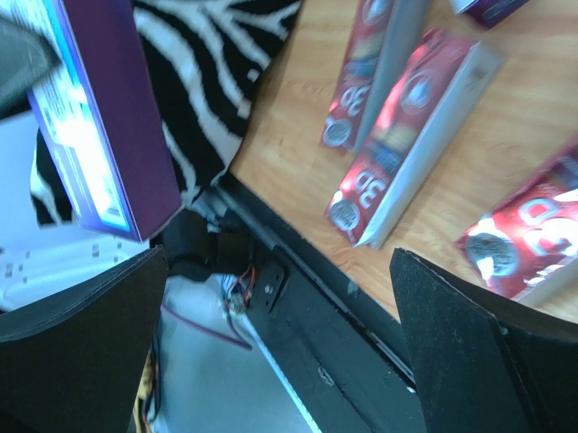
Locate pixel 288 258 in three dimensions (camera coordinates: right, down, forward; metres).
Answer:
(-0.001, 0.055, 0.505)

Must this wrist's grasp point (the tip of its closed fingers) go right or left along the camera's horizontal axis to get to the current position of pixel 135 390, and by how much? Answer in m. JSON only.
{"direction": "left", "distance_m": 0.043}

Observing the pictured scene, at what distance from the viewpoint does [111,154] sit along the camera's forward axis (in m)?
0.17

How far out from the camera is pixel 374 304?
0.40m

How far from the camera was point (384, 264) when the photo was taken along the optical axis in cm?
38.1

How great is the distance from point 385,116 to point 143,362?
297mm

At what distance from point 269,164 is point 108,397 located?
1.614 ft

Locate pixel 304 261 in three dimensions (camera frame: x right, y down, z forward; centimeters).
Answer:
(2.0, 5.7, 49.2)

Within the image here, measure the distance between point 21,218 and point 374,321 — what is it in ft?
2.05

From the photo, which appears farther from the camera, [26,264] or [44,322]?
[26,264]

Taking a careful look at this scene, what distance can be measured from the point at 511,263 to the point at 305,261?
0.27 meters

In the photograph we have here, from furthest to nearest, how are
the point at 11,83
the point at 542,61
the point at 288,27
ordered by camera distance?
the point at 288,27 → the point at 542,61 → the point at 11,83

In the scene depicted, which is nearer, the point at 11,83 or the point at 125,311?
the point at 125,311

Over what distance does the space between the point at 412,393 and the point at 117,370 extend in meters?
0.30

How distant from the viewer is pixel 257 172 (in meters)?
0.60

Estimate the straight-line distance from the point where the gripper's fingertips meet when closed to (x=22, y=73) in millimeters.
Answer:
129

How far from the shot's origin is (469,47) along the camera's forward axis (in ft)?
0.95

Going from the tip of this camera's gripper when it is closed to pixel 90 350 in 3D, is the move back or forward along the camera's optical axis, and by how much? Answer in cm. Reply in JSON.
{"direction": "back", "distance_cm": 5.8}

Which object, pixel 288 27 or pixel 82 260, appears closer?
pixel 82 260

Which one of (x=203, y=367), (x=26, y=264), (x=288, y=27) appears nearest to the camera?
(x=26, y=264)

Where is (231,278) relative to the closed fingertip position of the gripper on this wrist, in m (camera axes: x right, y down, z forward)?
(-0.085, 0.080, 0.457)

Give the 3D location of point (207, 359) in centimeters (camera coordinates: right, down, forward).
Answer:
(-13.9, 24.3, 65.4)

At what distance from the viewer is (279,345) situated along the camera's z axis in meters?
0.49

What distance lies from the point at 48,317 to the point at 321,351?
382mm

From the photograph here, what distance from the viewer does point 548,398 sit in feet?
0.21

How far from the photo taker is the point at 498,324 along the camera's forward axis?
0.08 meters

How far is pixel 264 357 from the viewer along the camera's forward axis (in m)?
0.52
